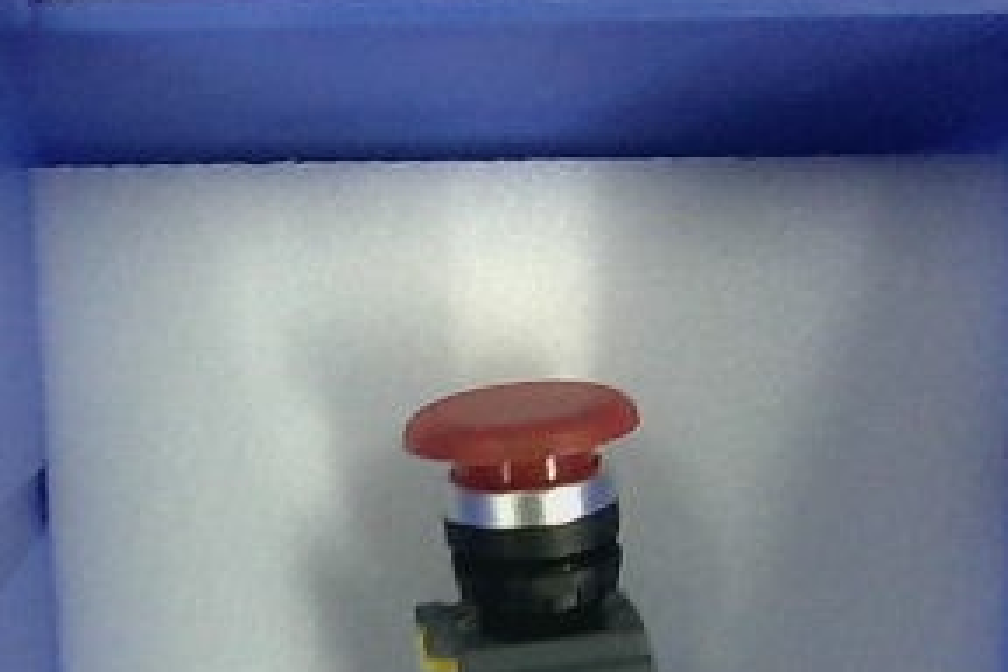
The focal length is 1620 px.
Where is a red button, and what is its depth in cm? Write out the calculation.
Position in the image: (512, 435)
Endpoints: (404, 435), (621, 435)
Apparent size = 621 - 404 = 217 px
True size ≈ 3.5 cm
Distance = focal length × true size / apparent size = 1620 × 3.5 / 217 = 26.1 cm
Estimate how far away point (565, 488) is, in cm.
25.7
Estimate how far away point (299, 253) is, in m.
0.282
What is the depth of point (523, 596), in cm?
26.3
